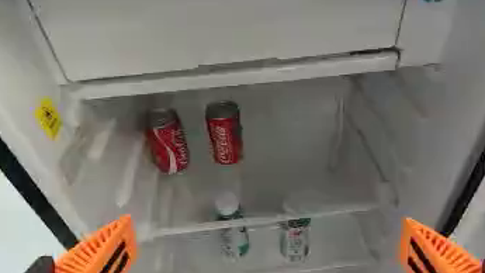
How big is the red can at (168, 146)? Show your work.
Actual span ≈ 11.4 cm
Edges: (159, 109), (175, 173)
Span in pixels = √((175 − 159)² + (173 − 109)²) = 66 px
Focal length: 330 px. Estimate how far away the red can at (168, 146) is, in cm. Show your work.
Depth = focal length × actual span ÷ span in pixels = 330 × 11.4 ÷ 66 = 57.0 cm
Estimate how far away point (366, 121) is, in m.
0.599
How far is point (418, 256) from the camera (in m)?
0.162
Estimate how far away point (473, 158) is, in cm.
34.2
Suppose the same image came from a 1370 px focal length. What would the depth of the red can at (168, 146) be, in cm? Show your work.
Depth = focal length × actual span ÷ span in pixels = 1370 × 11.4 ÷ 66 = 236.6 cm
